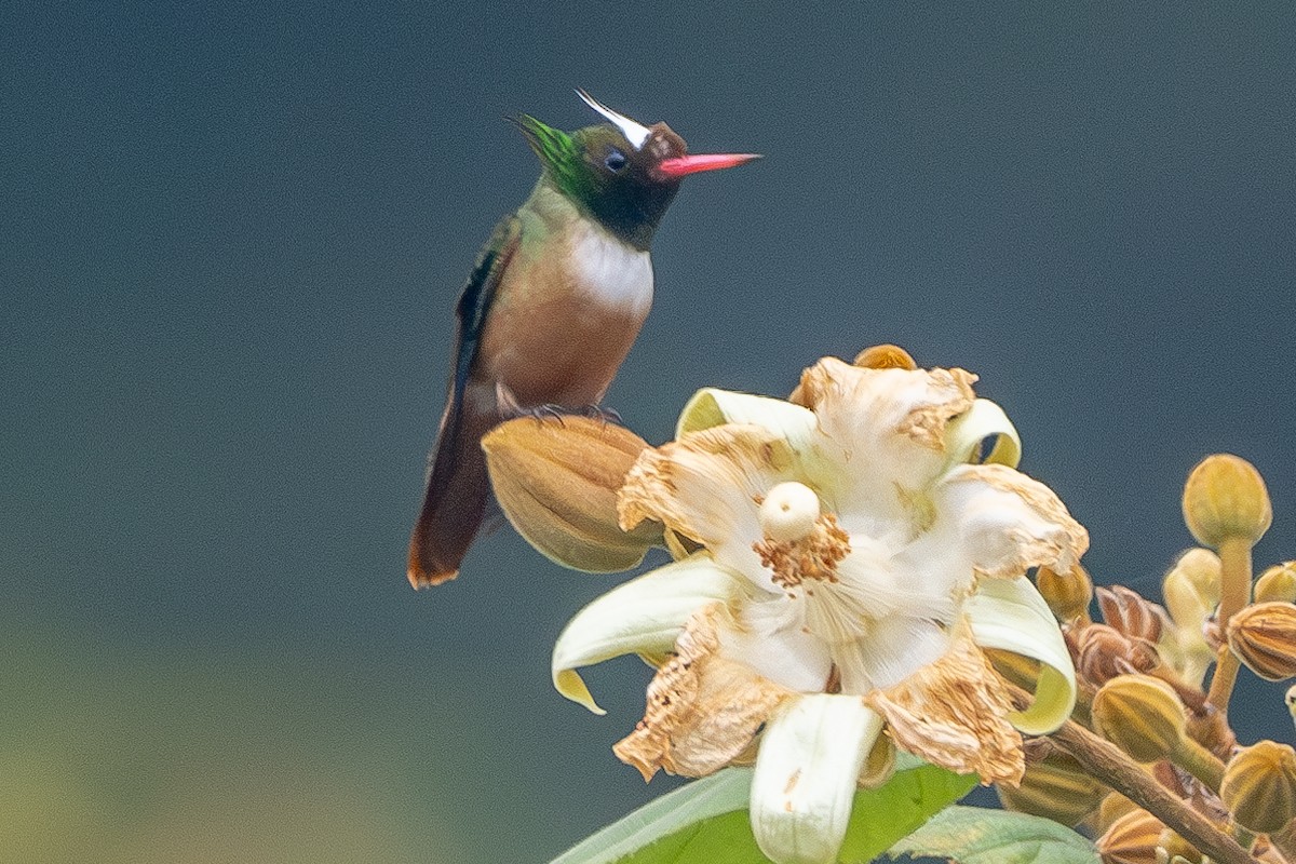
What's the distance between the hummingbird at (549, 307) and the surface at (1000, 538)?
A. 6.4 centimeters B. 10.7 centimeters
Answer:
B.
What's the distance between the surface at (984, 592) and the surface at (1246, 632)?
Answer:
2.8 centimeters
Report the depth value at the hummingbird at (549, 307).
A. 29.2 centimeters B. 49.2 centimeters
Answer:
A.
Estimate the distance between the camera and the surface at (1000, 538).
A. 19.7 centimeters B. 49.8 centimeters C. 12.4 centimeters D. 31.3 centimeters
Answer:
A.
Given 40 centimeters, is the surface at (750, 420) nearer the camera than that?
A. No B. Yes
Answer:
B.
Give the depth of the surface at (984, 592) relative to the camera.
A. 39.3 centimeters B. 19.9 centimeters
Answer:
B.
